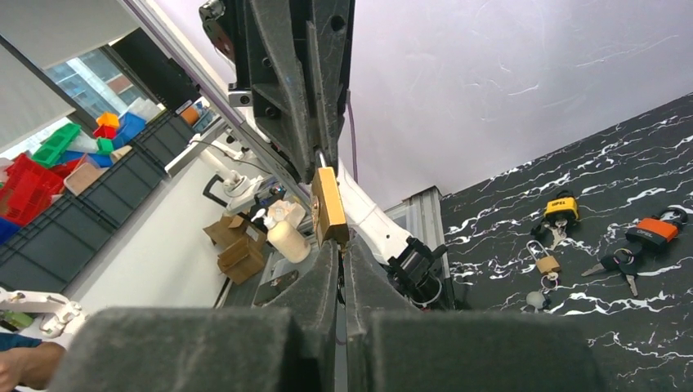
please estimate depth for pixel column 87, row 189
2.10m

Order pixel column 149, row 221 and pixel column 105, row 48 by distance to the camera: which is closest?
pixel column 149, row 221

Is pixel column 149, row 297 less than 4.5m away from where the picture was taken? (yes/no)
yes

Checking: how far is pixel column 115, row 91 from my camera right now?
2.92m

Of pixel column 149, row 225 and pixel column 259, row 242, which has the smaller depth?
pixel column 149, row 225

